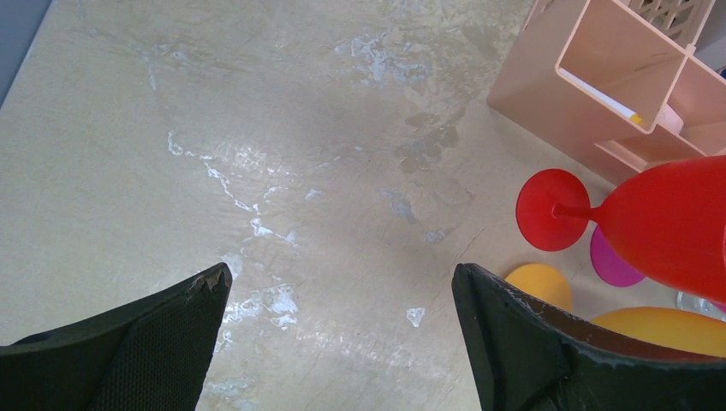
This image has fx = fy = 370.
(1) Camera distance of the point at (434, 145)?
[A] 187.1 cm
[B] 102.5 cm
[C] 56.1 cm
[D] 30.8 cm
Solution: D
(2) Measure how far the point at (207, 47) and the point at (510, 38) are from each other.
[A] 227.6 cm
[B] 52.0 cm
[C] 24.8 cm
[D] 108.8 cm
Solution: C
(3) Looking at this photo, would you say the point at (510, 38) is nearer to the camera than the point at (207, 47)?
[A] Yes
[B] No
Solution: B
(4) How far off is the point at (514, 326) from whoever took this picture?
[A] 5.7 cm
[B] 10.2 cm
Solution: B
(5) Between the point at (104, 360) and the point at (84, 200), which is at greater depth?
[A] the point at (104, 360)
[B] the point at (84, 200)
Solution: B
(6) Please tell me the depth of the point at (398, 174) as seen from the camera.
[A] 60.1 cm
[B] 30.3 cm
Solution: B
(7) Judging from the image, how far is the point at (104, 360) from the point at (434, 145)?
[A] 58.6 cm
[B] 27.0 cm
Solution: B
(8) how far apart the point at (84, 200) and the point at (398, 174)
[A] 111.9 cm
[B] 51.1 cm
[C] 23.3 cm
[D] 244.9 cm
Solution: C
